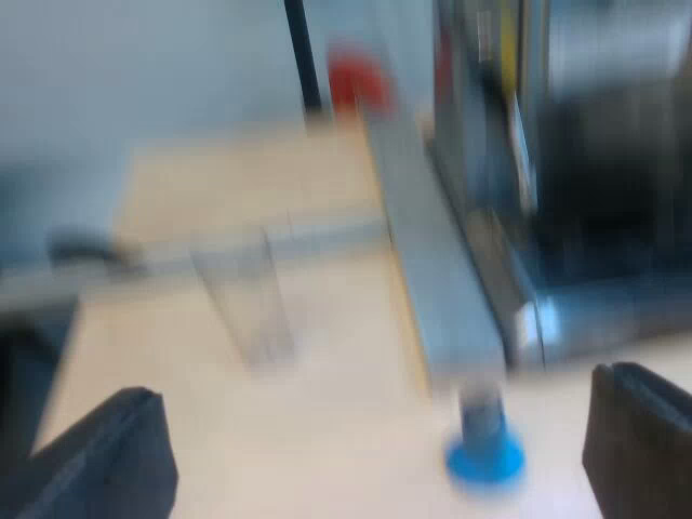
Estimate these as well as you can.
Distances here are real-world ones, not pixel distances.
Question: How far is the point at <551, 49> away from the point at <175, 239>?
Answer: About 0.453 m

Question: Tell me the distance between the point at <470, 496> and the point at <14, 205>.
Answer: About 1.223 m

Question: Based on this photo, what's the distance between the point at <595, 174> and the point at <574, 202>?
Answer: About 0.027 m

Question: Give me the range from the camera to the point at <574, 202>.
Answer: About 0.523 m

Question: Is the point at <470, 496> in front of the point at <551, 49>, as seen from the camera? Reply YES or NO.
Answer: NO

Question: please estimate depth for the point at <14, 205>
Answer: About 1.326 m

